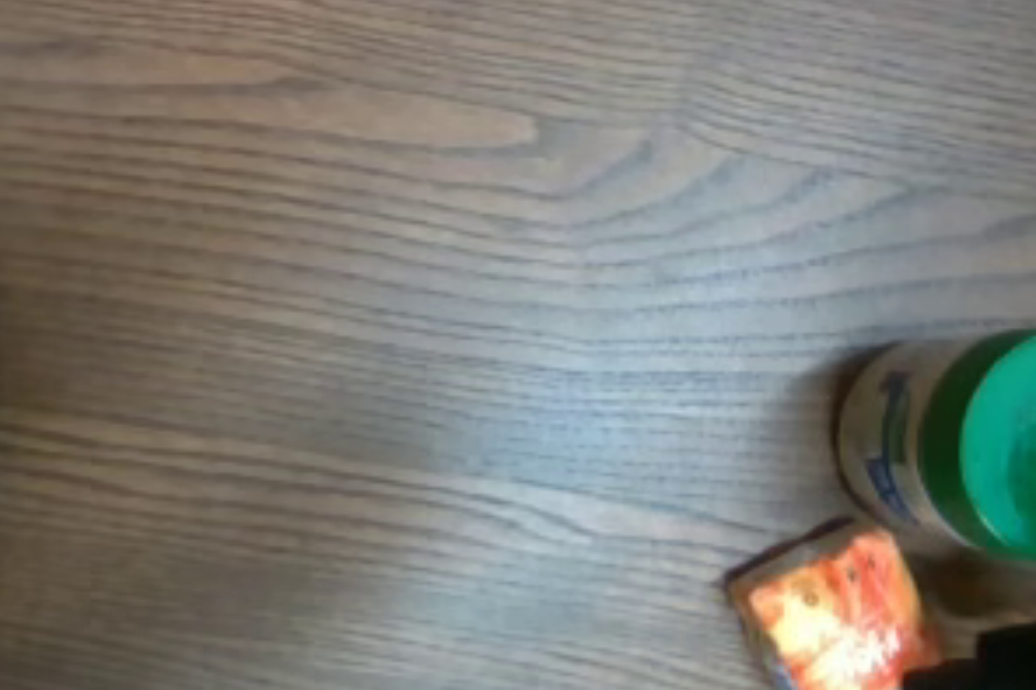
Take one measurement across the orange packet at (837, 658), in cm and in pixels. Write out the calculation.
Real size ≈ 5.3 cm
Opposite edges: (779, 687), (926, 614)
Size in pixels = √((926 − 779)² + (687 − 614)²) = 164 px
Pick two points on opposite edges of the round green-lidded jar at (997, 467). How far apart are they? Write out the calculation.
Real size ≈ 6.1 cm
Opposite edges: (983, 548), (1021, 331)
Size in pixels = √((1021 − 983)² + (548 − 331)²) = 220 px
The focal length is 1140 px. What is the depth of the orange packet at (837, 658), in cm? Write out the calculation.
Depth = focal length × real size ÷ size in pixels = 1140 × 5.3 ÷ 164 = 36.8 cm
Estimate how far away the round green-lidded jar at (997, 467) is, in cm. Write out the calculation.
Depth = focal length × real size ÷ size in pixels = 1140 × 6.1 ÷ 220 = 31.6 cm
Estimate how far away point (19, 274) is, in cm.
37.3
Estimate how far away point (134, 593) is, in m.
0.381
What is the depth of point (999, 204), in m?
0.391
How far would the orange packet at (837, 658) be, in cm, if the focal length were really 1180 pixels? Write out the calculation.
Depth = focal length × real size ÷ size in pixels = 1180 × 5.3 ÷ 164 = 38.1 cm
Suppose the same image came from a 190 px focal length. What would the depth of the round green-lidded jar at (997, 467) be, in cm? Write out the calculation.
Depth = focal length × real size ÷ size in pixels = 190 × 6.1 ÷ 220 = 5.3 cm
